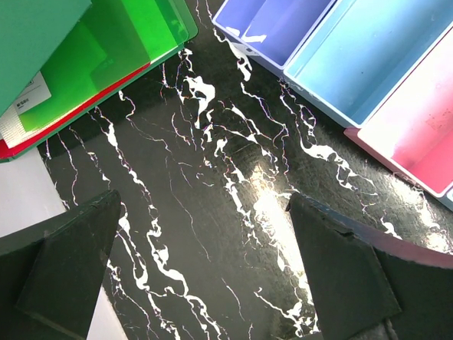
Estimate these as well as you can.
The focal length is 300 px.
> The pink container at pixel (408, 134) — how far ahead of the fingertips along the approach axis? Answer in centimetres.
11.4 cm ahead.
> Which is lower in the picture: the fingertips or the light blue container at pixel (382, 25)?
In the picture, the fingertips appear lower than the light blue container at pixel (382, 25).
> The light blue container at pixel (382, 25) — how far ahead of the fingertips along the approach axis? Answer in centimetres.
18.9 cm ahead.
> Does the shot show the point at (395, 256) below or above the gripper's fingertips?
The point at (395, 256) appears below the gripper's fingertips in the shot.
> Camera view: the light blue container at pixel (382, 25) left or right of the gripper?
It's right for the light blue container at pixel (382, 25).
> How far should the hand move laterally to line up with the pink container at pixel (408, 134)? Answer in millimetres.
Around 186 mm right.
